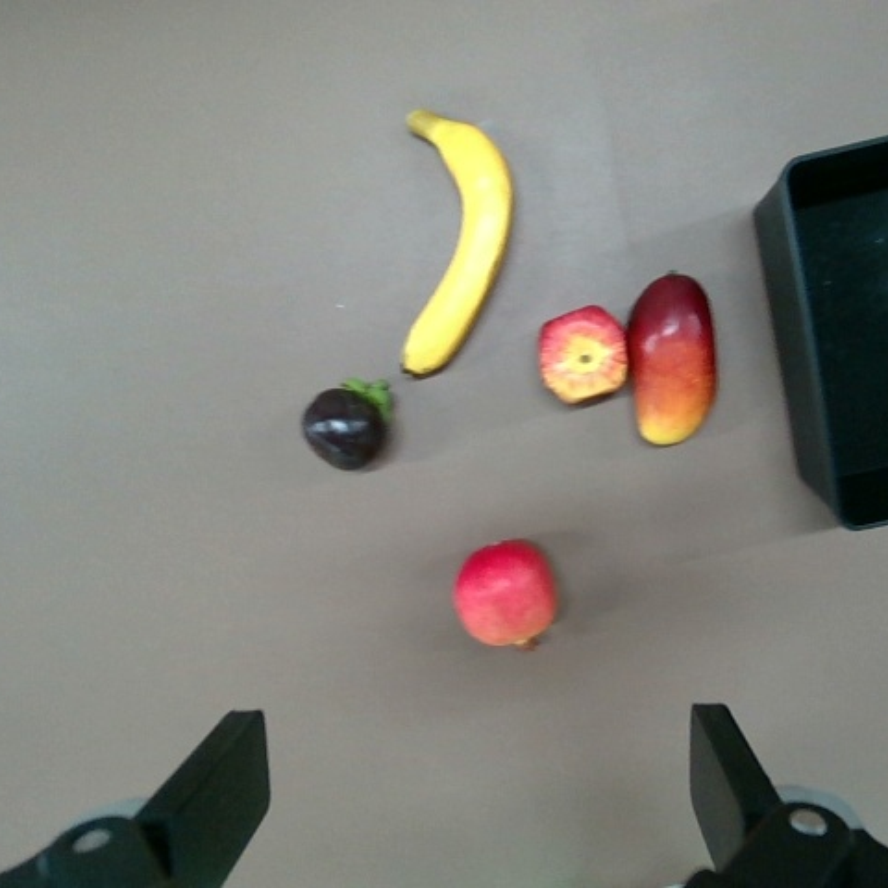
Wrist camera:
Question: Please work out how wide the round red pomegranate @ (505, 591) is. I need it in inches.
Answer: The physical width of the round red pomegranate @ (505, 591) comes out to 3.0 inches.

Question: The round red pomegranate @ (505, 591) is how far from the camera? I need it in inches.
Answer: The estimated depth of the round red pomegranate @ (505, 591) from the camera is 20.7 inches.

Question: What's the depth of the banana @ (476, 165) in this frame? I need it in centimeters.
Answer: The banana @ (476, 165) sits 50.2 centimeters from the camera.

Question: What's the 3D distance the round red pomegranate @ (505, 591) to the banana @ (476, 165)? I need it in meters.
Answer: The round red pomegranate @ (505, 591) and the banana @ (476, 165) are 0.305 meters apart.

